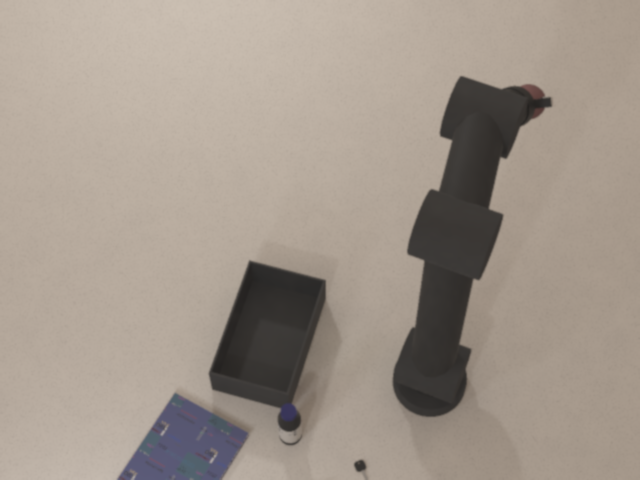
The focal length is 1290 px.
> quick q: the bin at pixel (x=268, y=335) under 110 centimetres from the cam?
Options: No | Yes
No
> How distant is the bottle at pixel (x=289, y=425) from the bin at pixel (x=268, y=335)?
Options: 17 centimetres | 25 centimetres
25 centimetres
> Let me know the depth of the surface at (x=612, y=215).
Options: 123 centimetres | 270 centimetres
270 centimetres
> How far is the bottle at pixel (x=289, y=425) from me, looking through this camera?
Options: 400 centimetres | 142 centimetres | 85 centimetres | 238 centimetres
238 centimetres
